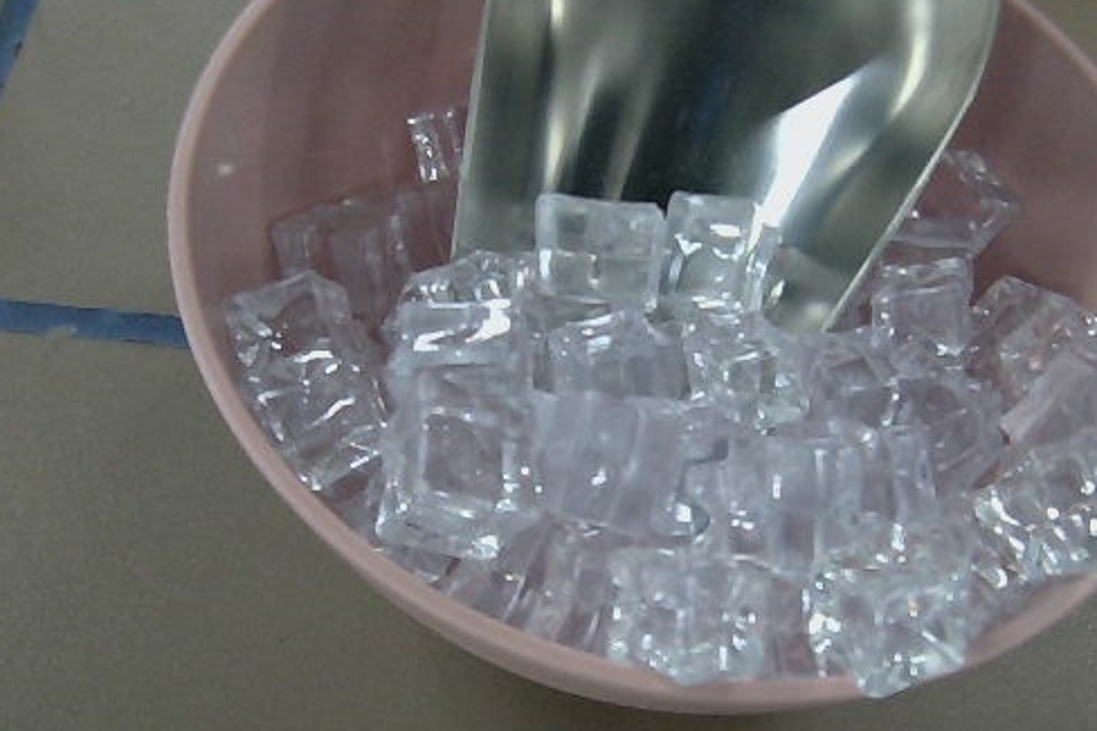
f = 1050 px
Give your best guess for how wide the ice near <603, 248> is.
(1) 1.0 in
(2) 0.5 in
(3) 0.2 in
=> (1) 1.0 in
